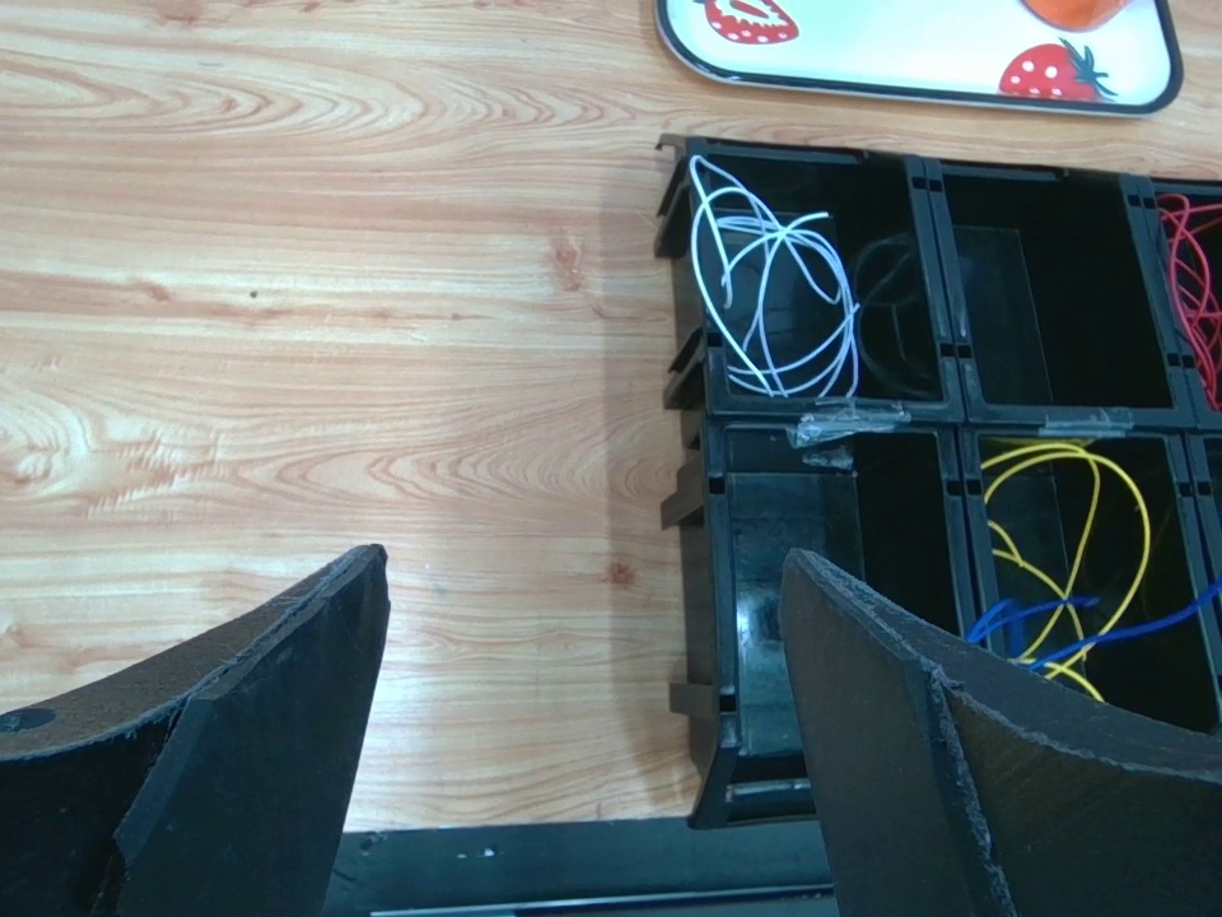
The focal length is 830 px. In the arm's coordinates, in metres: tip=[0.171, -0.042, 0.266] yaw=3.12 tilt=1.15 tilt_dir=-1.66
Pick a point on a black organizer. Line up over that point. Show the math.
Black organizer: pixel (1038, 348)
Going straight down, the gripper lands at: (505, 646)
Error right in the picture ≈ 0.302 m
Error up in the picture ≈ 0.173 m
Picture right, in the arm's axes = (cos(yaw), sin(yaw)) = (cos(3.12), sin(3.12)) = (-1.000, 0.022)
Picture up, in the arm's axes = (-sin(yaw), cos(yaw)) = (-0.022, -1.000)
Move = error right · picture right + error up · picture up = 0.302 · (-1.000, 0.022) + 0.173 · (-0.022, -1.000) = (-0.306, -0.166) m
Target = tip + move = (0.171, -0.042) + (-0.306, -0.166) = (-0.135, -0.208) m
Length of the move = √((-0.306)² + (-0.166)²) = 0.348 m
Lined up before the move (within 0.02 m)? 0.348 ≥ 0.02, so no
